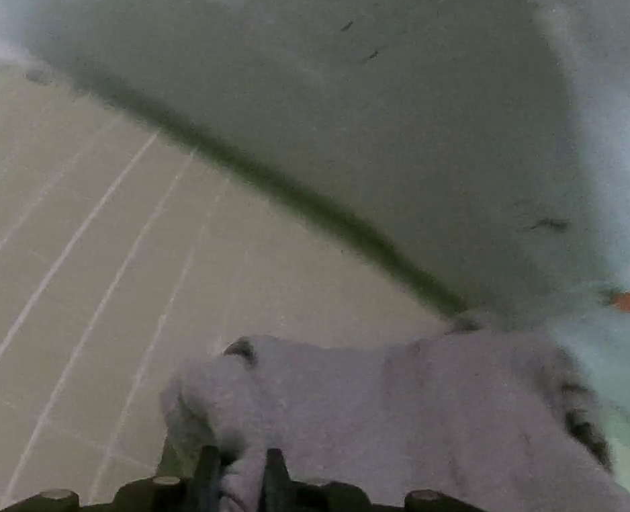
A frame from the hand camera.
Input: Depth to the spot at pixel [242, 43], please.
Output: Somewhere near 35.8 cm.
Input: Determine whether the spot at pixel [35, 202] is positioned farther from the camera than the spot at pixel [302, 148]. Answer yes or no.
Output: no
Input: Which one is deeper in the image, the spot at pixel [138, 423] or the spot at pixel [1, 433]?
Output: It would be the spot at pixel [138, 423].
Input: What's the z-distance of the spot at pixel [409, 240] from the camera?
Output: Somewhere near 46.1 cm.
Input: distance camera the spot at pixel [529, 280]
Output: Approximately 44.0 cm.
